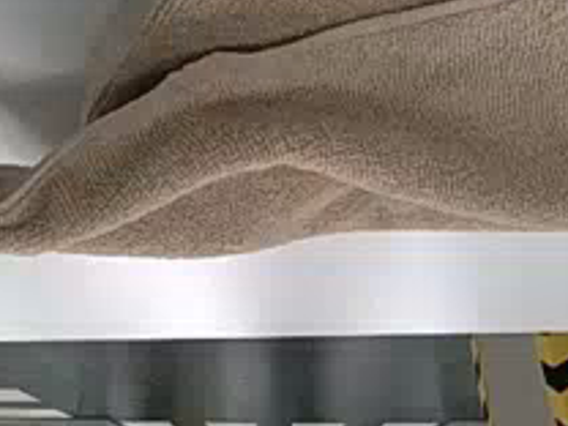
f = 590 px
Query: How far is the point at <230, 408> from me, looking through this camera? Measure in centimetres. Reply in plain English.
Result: It's 554.9 cm away.
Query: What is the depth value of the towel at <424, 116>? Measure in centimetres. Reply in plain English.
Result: The towel at <424, 116> sits about 24.0 cm away.
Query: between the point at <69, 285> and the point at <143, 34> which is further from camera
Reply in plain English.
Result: The point at <69, 285> is further.
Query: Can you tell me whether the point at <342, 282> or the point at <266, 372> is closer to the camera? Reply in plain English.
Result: That would be the point at <342, 282>.
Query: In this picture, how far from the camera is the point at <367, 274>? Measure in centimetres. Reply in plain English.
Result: Its depth is about 42.5 cm.
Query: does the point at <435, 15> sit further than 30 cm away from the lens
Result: no
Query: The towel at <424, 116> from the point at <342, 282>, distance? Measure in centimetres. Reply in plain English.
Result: Close to 21.7 cm.
